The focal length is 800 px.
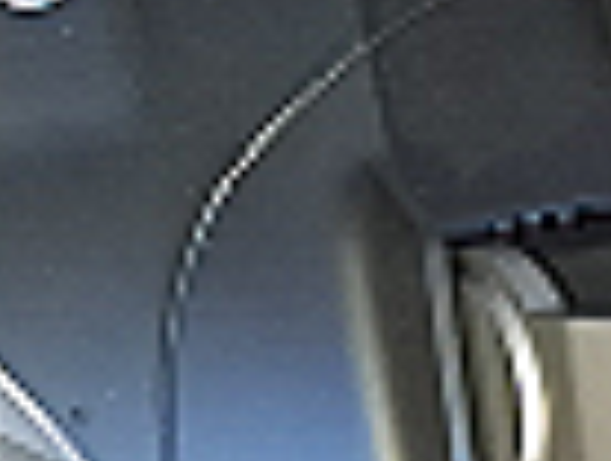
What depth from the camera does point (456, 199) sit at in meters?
0.464

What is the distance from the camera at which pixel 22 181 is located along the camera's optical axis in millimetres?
383

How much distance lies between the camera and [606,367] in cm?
30.8

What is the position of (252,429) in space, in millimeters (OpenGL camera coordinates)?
(-26, -99, -390)

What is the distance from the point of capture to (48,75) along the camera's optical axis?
1.291ft

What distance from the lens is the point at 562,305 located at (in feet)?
1.139

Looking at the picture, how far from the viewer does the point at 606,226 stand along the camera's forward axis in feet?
1.339

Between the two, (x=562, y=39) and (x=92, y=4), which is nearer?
(x=92, y=4)

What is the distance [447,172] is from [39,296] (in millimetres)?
238

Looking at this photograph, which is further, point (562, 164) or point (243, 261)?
point (562, 164)

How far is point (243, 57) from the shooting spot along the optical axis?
0.422 metres

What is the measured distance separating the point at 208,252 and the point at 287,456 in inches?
4.29

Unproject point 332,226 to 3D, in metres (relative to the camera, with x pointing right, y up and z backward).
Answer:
(0.014, 0.002, -0.416)

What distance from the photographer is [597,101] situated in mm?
505

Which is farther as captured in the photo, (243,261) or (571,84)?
(571,84)

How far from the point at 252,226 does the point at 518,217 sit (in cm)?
16.4

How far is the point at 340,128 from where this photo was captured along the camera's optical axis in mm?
428

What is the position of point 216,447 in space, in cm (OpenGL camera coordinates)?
(-4.4, -10.7, -38.6)

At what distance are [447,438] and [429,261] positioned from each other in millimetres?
87

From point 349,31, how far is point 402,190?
9.5 centimetres

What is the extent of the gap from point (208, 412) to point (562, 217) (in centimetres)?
24.1
